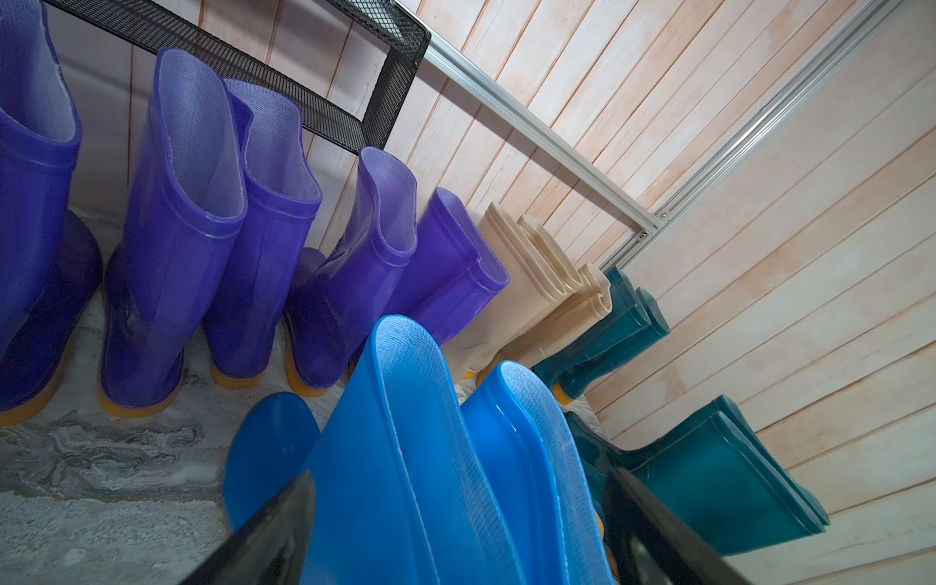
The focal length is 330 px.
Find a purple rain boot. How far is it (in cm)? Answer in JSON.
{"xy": [186, 210], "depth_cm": 16.9}
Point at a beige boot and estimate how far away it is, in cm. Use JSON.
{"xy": [583, 309], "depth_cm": 47.8}
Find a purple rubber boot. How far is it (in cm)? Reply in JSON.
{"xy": [336, 301], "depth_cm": 32.3}
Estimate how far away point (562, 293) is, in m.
0.397
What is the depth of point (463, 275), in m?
0.318
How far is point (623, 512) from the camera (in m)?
0.083
